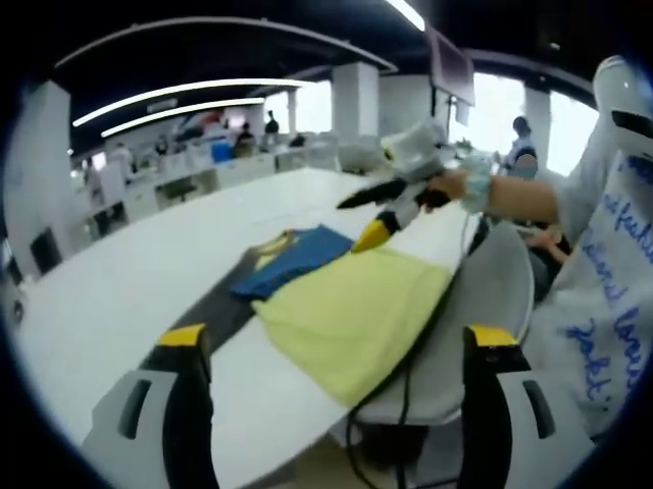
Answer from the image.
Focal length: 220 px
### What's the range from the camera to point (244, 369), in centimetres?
25.8 cm

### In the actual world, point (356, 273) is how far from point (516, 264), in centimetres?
33.2 cm

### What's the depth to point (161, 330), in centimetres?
28.9 cm

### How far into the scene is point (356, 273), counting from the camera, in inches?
18.2 in

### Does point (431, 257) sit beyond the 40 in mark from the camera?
no

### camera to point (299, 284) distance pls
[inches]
16.9 in

